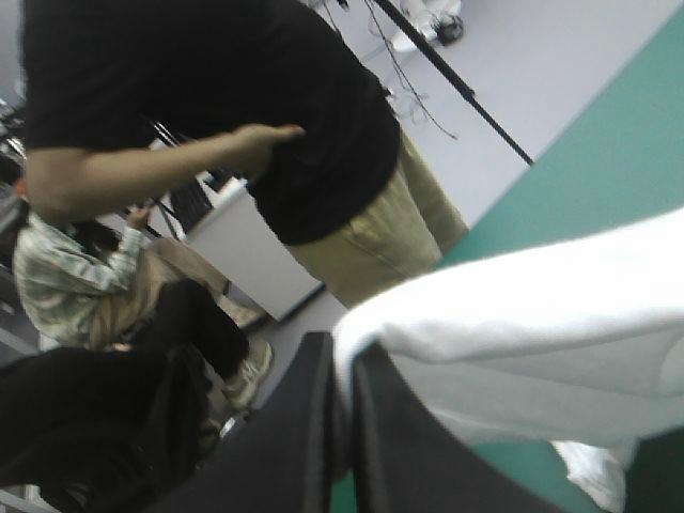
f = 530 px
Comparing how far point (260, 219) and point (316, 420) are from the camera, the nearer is point (316, 420).
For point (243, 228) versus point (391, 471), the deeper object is point (243, 228).
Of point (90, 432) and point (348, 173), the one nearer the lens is point (348, 173).
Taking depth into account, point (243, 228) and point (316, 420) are 2.23 meters apart.
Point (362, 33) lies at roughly 3.58 meters from the camera.
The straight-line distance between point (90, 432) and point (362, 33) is 2.93 meters.
